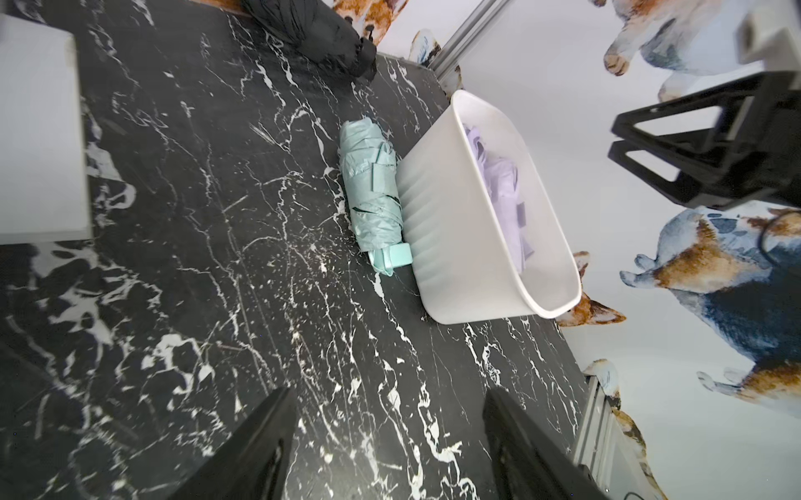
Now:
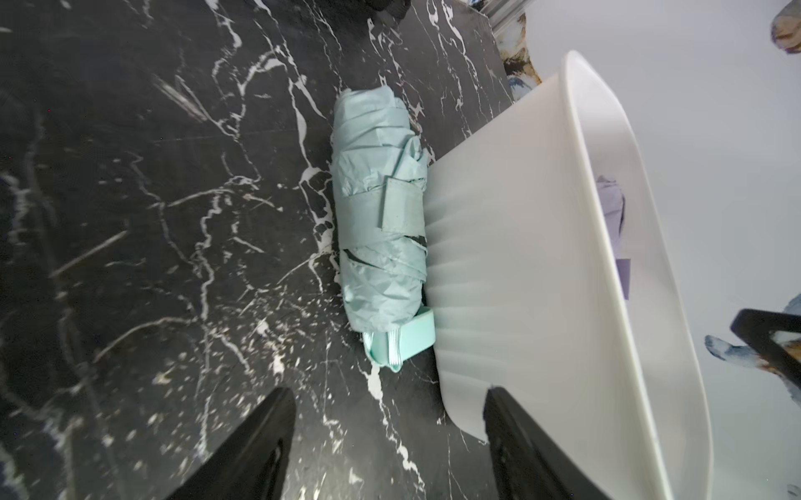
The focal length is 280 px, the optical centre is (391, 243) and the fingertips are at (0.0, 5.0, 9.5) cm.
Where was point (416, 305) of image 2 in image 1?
[398, 237]
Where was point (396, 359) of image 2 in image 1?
[389, 265]
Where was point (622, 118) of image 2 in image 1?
[505, 122]
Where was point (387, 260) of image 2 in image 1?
[378, 208]
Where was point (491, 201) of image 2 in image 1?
[430, 172]
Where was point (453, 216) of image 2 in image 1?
[412, 187]
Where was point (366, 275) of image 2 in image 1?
[367, 218]
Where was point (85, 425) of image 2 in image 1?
[243, 278]
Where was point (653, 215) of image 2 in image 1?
[535, 175]
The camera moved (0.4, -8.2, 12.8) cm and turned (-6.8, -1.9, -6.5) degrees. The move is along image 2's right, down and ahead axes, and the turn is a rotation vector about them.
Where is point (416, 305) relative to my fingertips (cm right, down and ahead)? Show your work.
In image 1: (398, 237)
Lens distortion: small
Without the rotation = (398, 237) rotated by (6.8, 1.9, 6.5) degrees = (410, 205)
Disparity in y = 205 - 305 = -100 px
Pixels from centre = 205 - 243 = -38 px
Depth = (focal length * move down - pixels from centre * move ahead) / disparity = (280 * (-8.2) - (-38) * 12.8) / (-100) = (-2296 - (-486.4)) / (-100) = -1809.6 / (-100) = 18.1 cm
Right of the camera ~ 1.6 cm
Down from the camera ~ 3.7 cm
From the fingertips = (right, down, depth) - fingertips = (1.6, 3.7, 18.1) - (0.0, 5.0, 9.5) = (1.6, -1.3, 8.6) cm
Would closing now pinch that exact spot? no
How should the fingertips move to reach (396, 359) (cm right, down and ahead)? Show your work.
In image 1: (389, 265)
Lens distortion: small
Without the rotation = (389, 265) rotated by (6.8, 1.9, 6.5) degrees = (398, 232)
Disparity in y = 232 - 359 = -127 px
Pixels from centre = 232 - 243 = -11 px
Depth = (focal length * move down - pixels from centre * move ahead) / disparity = (280 * (-8.2) - (-11) * 12.8) / (-127) = (-2296 - (-140.8)) / (-127) = -2155.2 / (-127) = 17.0 cm
Right of the camera ~ 0.3 cm
Down from the camera ~ 6.6 cm
From the fingertips = (right, down, depth) - fingertips = (0.3, 6.6, 17.0) - (0.0, 5.0, 9.5) = (0.3, 1.6, 7.5) cm
Would closing now pinch that exact spot? no
